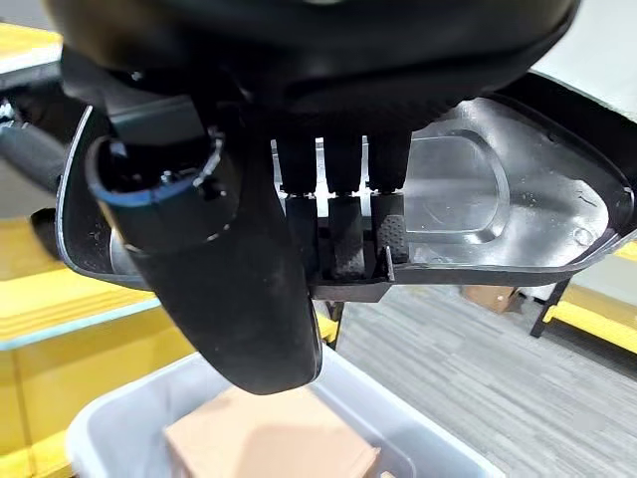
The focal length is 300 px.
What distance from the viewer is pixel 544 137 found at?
172 mm

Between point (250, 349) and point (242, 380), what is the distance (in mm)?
18

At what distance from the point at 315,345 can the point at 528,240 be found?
118 millimetres

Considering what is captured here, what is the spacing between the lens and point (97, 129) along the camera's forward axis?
0.156 meters

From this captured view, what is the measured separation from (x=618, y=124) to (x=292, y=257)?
0.198 metres

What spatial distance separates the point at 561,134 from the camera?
172 millimetres

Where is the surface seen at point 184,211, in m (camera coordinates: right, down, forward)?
(-0.025, -0.006, 0.055)

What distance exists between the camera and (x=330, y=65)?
0.048 meters

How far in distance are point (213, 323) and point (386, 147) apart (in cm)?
7.6

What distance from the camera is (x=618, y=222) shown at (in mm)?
146

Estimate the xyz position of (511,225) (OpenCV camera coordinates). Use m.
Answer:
(0.096, -0.010, 0.150)

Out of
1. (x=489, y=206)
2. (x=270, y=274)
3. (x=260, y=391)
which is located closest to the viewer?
(x=270, y=274)

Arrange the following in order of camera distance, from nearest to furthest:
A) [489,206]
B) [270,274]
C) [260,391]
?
[270,274] < [260,391] < [489,206]

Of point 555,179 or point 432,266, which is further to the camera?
point 555,179

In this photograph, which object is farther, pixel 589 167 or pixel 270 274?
pixel 589 167

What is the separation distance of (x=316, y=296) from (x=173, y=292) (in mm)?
52

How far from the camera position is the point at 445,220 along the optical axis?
15.2 centimetres

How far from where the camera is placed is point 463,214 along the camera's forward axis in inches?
6.02

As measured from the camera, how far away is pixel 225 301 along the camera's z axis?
0.070 metres

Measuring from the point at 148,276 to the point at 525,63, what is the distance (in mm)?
80

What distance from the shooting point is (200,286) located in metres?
0.066

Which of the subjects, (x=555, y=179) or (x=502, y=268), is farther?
(x=555, y=179)

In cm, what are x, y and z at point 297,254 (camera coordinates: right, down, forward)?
(-0.6, 0.2, 8.1)
